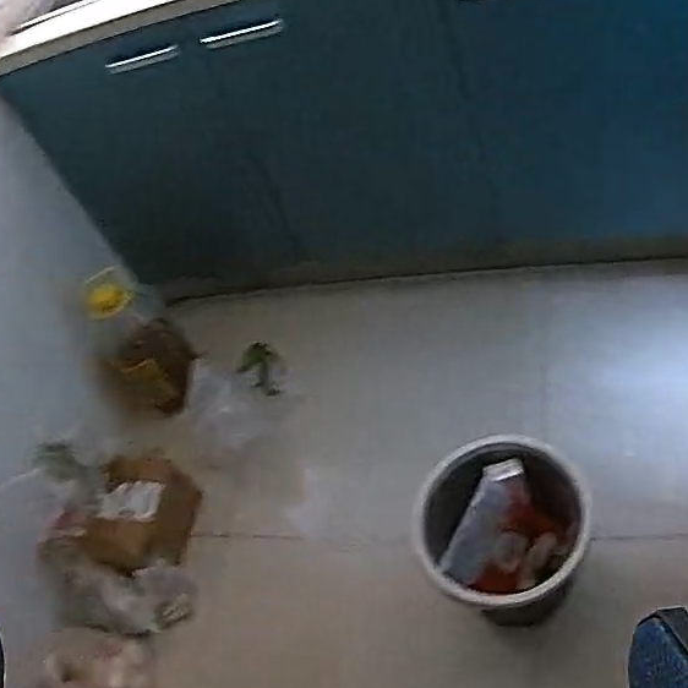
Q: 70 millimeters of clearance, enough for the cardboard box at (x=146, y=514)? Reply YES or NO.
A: NO
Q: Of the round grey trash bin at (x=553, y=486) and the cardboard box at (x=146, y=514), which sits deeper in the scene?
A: the cardboard box
